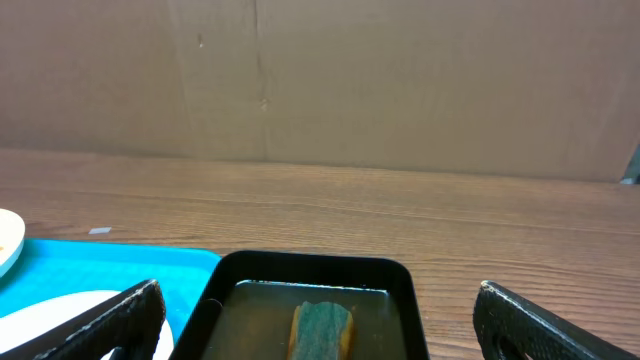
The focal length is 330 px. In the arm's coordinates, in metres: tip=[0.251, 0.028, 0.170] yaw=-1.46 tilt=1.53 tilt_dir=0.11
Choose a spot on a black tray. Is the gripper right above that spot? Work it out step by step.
Black tray: pixel (263, 281)
Where the gripper would land: below the image
Offset right in the image ≈ -0.056 m
Offset up in the image ≈ 0.187 m
Image right, in the arm's axes = (cos(yaw), sin(yaw)) = (cos(-1.46), sin(-1.46)) = (0.111, -0.994)
Image up, in the arm's axes = (-sin(yaw), cos(yaw)) = (0.994, 0.111)
Move = offset right * image right + offset up * image up = -0.056 * (0.111, -0.994) + 0.187 * (0.994, 0.111) = (0.180, 0.076) m
Target = tip + move = (0.251, 0.028) + (0.180, 0.076) = (0.431, 0.104) m
Distance to move = sqrt(0.180^2 + 0.076^2) = 0.195 m
Lined up (within 0.02 m)? 0.195 >= 0.02, so no
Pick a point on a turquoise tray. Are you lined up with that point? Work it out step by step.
Turquoise tray: pixel (61, 268)
Where the gripper would land: below the image
Offset right in the image ≈ -0.285 m
Offset up in the image ≈ 0.207 m
Image right, in the arm's axes = (cos(yaw), sin(yaw)) = (cos(-1.46), sin(-1.46)) = (0.111, -0.994)
Image up, in the arm's axes = (-sin(yaw), cos(yaw)) = (0.994, 0.111)
Move = offset right * image right + offset up * image up = -0.285 * (0.111, -0.994) + 0.207 * (0.994, 0.111) = (0.174, 0.306) m
Target = tip + move = (0.251, 0.028) + (0.174, 0.306) = (0.425, 0.334) m
Distance to move = sqrt(0.174^2 + 0.306^2) = 0.352 m
Lined up (within 0.02 m)? 0.352 >= 0.02, so no
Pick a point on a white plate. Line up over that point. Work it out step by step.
White plate: pixel (25, 324)
Where the gripper would land: below the image
Offset right in the image ≈ -0.255 m
Offset up in the image ≈ 0.125 m
Image right, in the arm's axes = (cos(yaw), sin(yaw)) = (cos(-1.46), sin(-1.46)) = (0.111, -0.994)
Image up, in the arm's axes = (-sin(yaw), cos(yaw)) = (0.994, 0.111)
Move = offset right * image right + offset up * image up = -0.255 * (0.111, -0.994) + 0.125 * (0.994, 0.111) = (0.096, 0.267) m
Target = tip + move = (0.251, 0.028) + (0.096, 0.267) = (0.347, 0.295) m
Distance to move = sqrt(0.096^2 + 0.267^2) = 0.284 m
Lined up before the move (within 0.02 m)? 0.284 >= 0.02, so no
